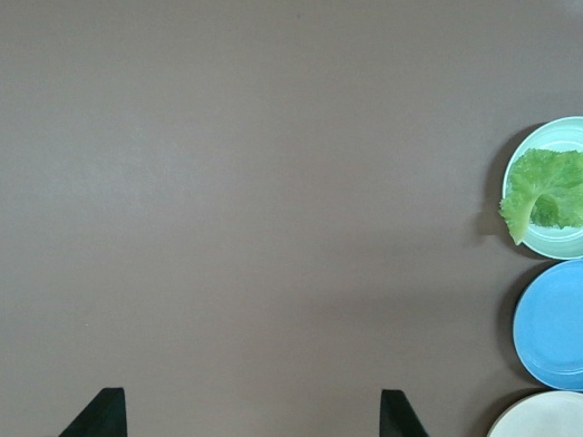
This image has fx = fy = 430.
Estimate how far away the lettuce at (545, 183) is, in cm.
60.5
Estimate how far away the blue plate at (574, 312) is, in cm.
65.3
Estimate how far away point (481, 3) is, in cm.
59.6
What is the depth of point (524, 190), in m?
0.595
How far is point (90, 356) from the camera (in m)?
0.640
